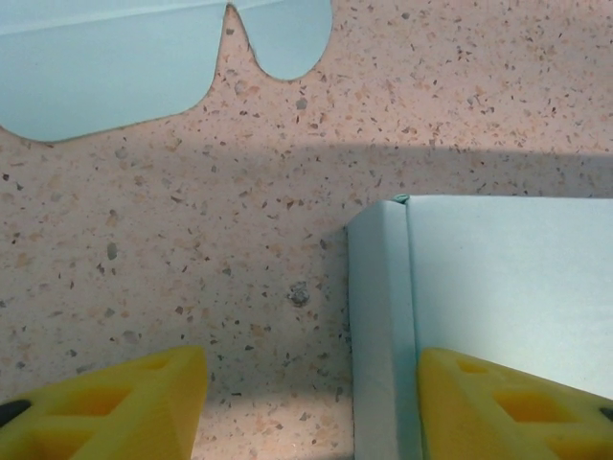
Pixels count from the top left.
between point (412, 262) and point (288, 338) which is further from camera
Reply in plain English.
Out of point (412, 262) and point (288, 338), the one further from the camera is point (288, 338).

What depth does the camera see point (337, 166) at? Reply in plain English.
The scene depth at point (337, 166) is 141 mm.

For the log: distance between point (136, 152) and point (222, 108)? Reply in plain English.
The distance separating point (136, 152) and point (222, 108) is roughly 34 mm.

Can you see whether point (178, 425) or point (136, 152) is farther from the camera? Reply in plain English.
Of point (178, 425) and point (136, 152), the more remote from the camera is point (136, 152).

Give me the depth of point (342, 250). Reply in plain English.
The range from the camera to point (342, 250) is 136 mm.

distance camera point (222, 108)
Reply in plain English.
Point (222, 108) appears at a camera distance of 137 mm.

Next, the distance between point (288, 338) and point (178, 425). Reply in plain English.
The distance from point (288, 338) to point (178, 425) is 55 mm.

